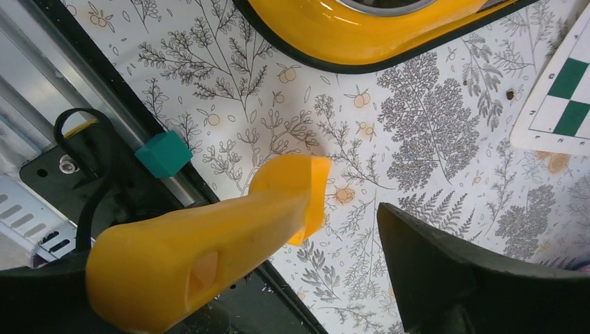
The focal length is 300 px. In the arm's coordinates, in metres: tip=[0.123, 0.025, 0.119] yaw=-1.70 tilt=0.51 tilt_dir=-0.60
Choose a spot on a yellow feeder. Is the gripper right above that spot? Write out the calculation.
Yellow feeder: pixel (347, 36)
Spot straight below the gripper: (259, 137)
Gap right in the image ≈ 0.061 m
Gap up in the image ≈ 0.079 m
Image right, in the arm's axes = (cos(yaw), sin(yaw)) = (cos(-1.70), sin(-1.70)) = (-0.129, -0.992)
Image up, in the arm's axes = (-sin(yaw), cos(yaw)) = (0.992, -0.129)
Move = gap right × image right + gap up × image up = 0.061 × (-0.129, -0.992) + 0.079 × (0.992, -0.129) = (0.070, -0.071) m
Goal = tip + move = (0.123, 0.025) + (0.070, -0.071) = (0.193, -0.046) m
Distance to move = √(0.070² + (-0.071)²) = 0.100 m
Lined up (within 0.02 m)? 0.100 ≥ 0.02, so no
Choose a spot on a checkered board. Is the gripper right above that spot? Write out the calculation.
Checkered board: pixel (552, 126)
Spot straight below the gripper: (259, 137)
Gap right in the image ≈ 0.322 m
Gap up in the image ≈ -0.010 m, ignoring height (the point only appears above the landing spot because of the viewpoint)
Image right, in the arm's axes = (cos(yaw), sin(yaw)) = (cos(-1.70), sin(-1.70)) = (-0.129, -0.992)
Image up, in the arm's axes = (-sin(yaw), cos(yaw)) = (0.992, -0.129)
Move = gap right × image right + gap up × image up = 0.322 × (-0.129, -0.992) + (-0.010) × (0.992, -0.129) = (-0.051, -0.318) m
Goal = tip + move = (0.123, 0.025) + (-0.051, -0.318) = (0.072, -0.293) m
Distance to move = √((-0.051)² + (-0.318)²) = 0.322 m
Lined up (within 0.02 m)? 0.322 ≥ 0.02, so no
